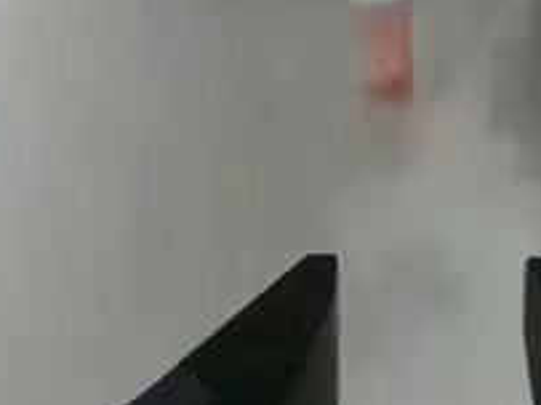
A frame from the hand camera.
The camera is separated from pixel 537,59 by 0.370 meters.
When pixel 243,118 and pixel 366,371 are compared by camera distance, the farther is pixel 243,118.
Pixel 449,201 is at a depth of 0.339 meters.
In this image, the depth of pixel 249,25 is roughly 0.405 meters.
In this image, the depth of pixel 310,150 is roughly 0.362 meters.
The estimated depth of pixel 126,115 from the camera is 0.387 meters.
